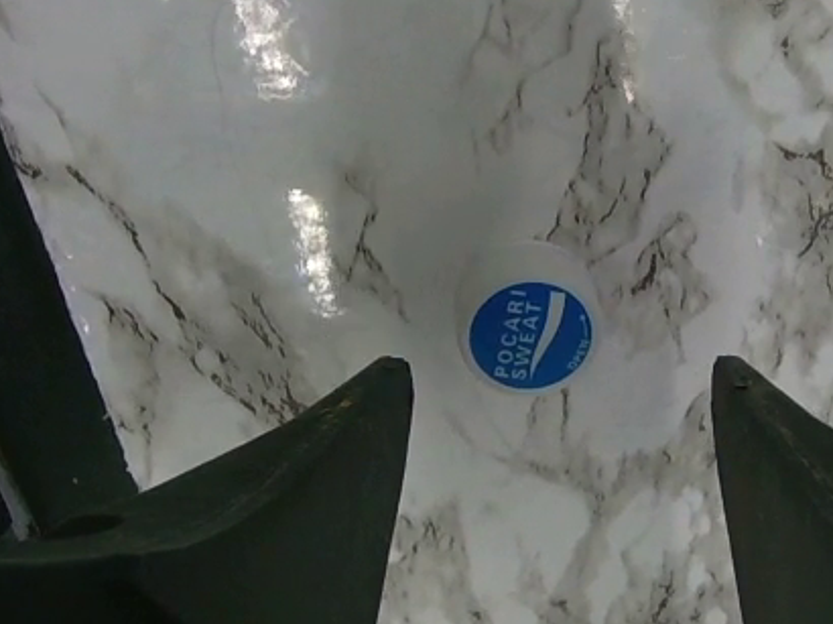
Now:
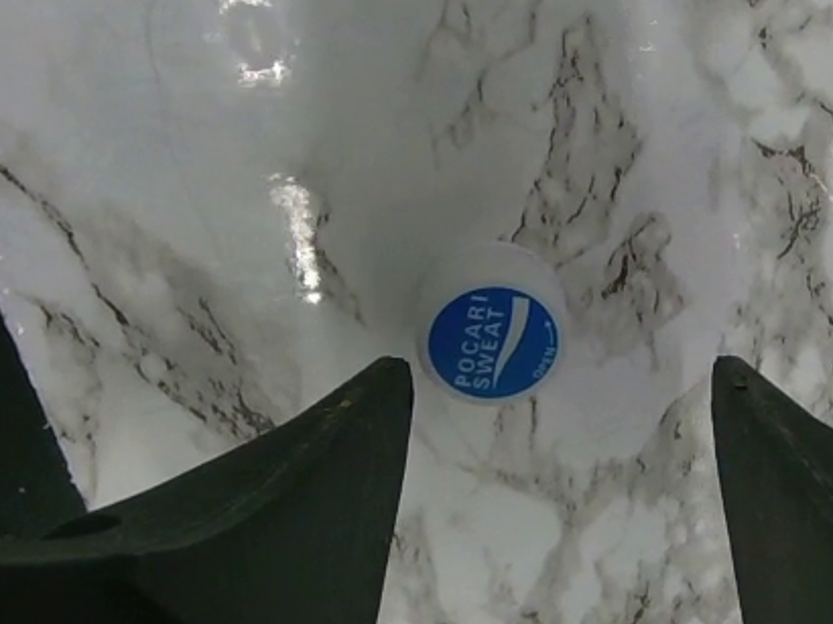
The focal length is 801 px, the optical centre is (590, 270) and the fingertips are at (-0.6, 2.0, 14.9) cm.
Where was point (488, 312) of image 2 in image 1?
[526, 306]
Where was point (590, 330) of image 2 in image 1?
[620, 324]
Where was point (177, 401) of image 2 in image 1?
[229, 393]
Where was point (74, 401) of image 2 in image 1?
[131, 393]
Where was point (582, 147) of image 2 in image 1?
[613, 151]
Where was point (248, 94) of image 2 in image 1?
[303, 101]
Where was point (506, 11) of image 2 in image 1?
[545, 23]
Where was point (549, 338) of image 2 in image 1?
[584, 331]
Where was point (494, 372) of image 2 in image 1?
[531, 364]
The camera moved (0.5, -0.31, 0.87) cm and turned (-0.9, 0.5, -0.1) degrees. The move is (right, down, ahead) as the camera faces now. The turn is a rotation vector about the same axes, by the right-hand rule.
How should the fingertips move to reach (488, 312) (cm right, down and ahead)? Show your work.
Match in image 1: (526, 306)
Lens distortion: small
With the camera's turn undone = (526, 306) rotated by (0.9, -0.5, 0.1) degrees = (519, 293)
Parallax in x = 519 - 488 = 31 px
Pixels from centre = 519 - 590 = -71 px
Depth = (focal length * move right - pixels from centre * move ahead) / parallax = (801 * 0.5 - (-71) * 0.87) / 31 = (400.5 - (-61.77)) / 31 = 462.27 / 31 = 14.9 cm
Right of the camera = (x - centre x) * depth / focal length = (488 - 590) * 14.9 / 801 = -1.9 cm
Down from the camera = (y - centre y) * depth / focal length = (312 - 270) * 14.9 / 801 = 0.8 cm
Offset = (right, down, depth) - fingertips = (-1.9, 0.8, 14.9) - (-0.6, 2.0, 14.9) = (-1.3, -1.2, 0.0) cm
Between the fingers? maybe
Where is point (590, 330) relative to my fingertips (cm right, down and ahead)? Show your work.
Match in image 1: (620, 324)
Lens distortion: small
With the camera's turn undone = (620, 324) rotated by (0.9, -0.5, 0.1) degrees = (613, 311)
Parallax in x = 613 - 590 = 23 px
Pixels from centre = 613 - 590 = 23 px
Depth = (focal length * move right - pixels from centre * move ahead) / parallax = (801 * 0.5 - 23 * 0.87) / 23 = (400.5 - 20.01) / 23 = 380.49 / 23 = 16.5 cm
Right of the camera = (x - centre x) * depth / focal length = (590 - 590) * 16.5 / 801 = 0.0 cm
Down from the camera = (y - centre y) * depth / focal length = (330 - 270) * 16.5 / 801 = 1.2 cm
Offset = (right, down, depth) - fingertips = (0.0, 1.2, 16.5) - (-0.6, 2.0, 14.9) = (0.6, -0.8, 1.6) cm
Between the fingers? no
